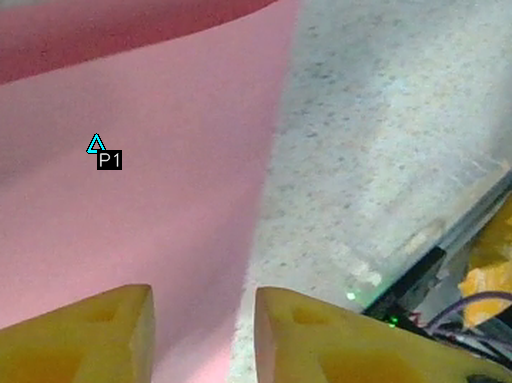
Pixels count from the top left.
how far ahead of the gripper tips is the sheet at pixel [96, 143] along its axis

2.0 in.

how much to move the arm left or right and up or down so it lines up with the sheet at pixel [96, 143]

Left: 1.0 in; up: 0.2 in.

